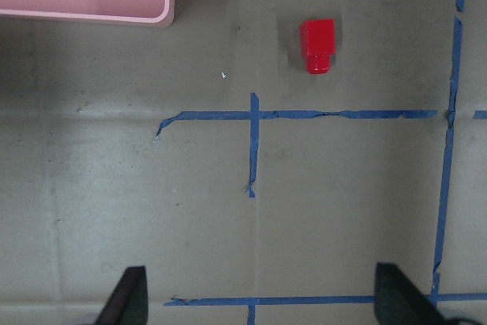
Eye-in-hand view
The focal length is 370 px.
Operator: Give me the in-plane correction for aiming the gripper at the red block.
Robot: 0.082 m right, 0.135 m up
Operator: how far forward must the claw go to be level with the red block
Robot: 0.260 m
